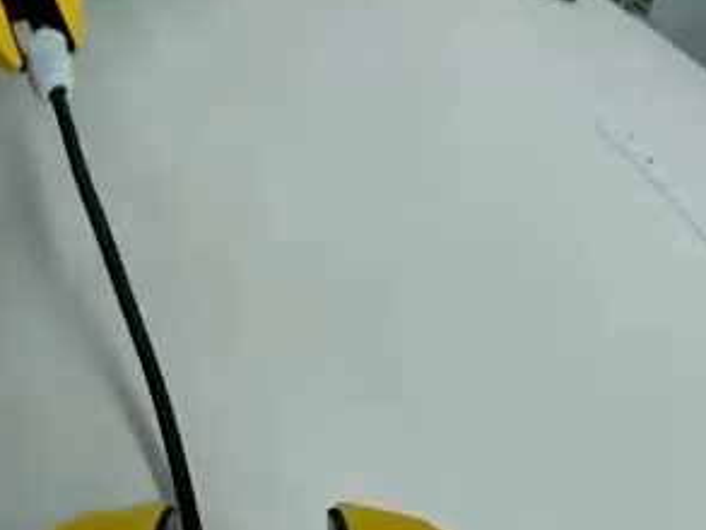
Prompt: What's the distance to point <444, 150> from the camera position, in millimetres? Roughly is fine.
Response: About 349mm.

Prompt: What distance separates point <637, 456> from the camera, in millimetres? Roughly is fine.
Response: About 220mm.

Prompt: Compute the norm of the vector from point <331, 80> to point <637, 456>. In millimetres, please. Roughly is fine.
Response: About 335mm.

Prompt: At what distance from the camera does point <331, 80> appear, in millimetres? Roughly is fine.
Response: About 387mm.

Prompt: Does the camera see point <401, 417> from a shorter distance than point <172, 66>?
Response: Yes.

